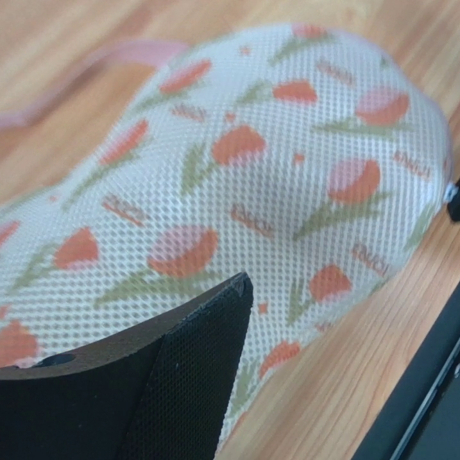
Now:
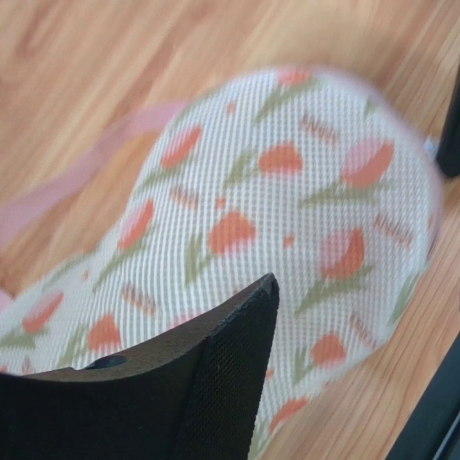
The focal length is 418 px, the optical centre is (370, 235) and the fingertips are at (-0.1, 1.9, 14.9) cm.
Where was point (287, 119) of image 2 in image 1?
[302, 61]
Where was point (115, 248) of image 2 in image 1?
[94, 167]
